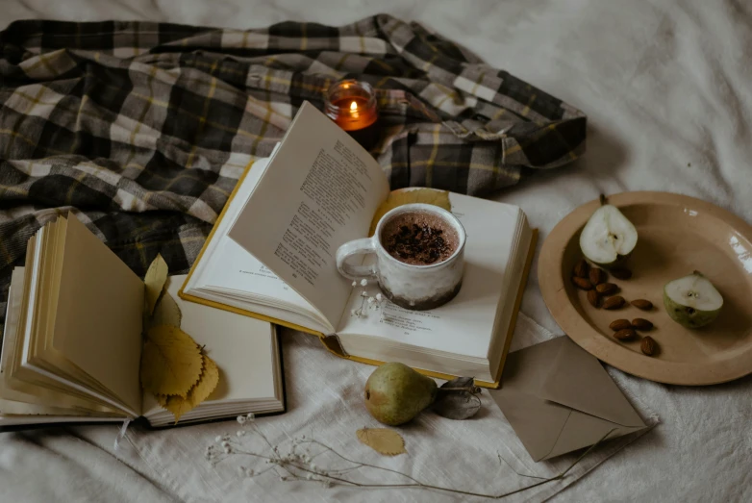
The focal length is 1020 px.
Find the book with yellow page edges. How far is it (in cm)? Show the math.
Position in the image: (340, 212)
Edges: (222, 212), (513, 318)
Apparent span = sqrt((513 - 222)^2 + (318 - 212)^2) = 310 px
Physical span ≈ 27.6 cm
Depth = focal length * physical span / apparent span = 1020 * 27.6 / 310 = 90.8 cm
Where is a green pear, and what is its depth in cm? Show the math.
Position in the image: (608, 237)
Edges: (605, 197), (607, 268)
Apparent span = sqrt((607 - 605)^2 + (268 - 197)^2) = 71 px
Physical span ≈ 6.6 cm
Depth = focal length * physical span / apparent span = 1020 * 6.6 / 71 = 94.8 cm
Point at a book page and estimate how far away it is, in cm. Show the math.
Position in the image: (312, 208)
Edges: (298, 292), (327, 117)
Apparent span = sqrt((327 - 298)^2 + (292 - 117)^2) = 177 px
Physical span ≈ 15.9 cm
Depth = focal length * physical span / apparent span = 1020 * 15.9 / 177 = 91.6 cm
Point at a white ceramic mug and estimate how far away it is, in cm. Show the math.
Position in the image: (408, 274)
Edges: (337, 255), (462, 272)
Apparent span = sqrt((462 - 337)^2 + (272 - 255)^2) = 126 px
Physical span ≈ 10.9 cm
Depth = focal length * physical span / apparent span = 1020 * 10.9 / 126 = 88.2 cm
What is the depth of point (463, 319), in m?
0.89
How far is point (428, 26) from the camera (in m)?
1.22
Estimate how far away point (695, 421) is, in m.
0.85
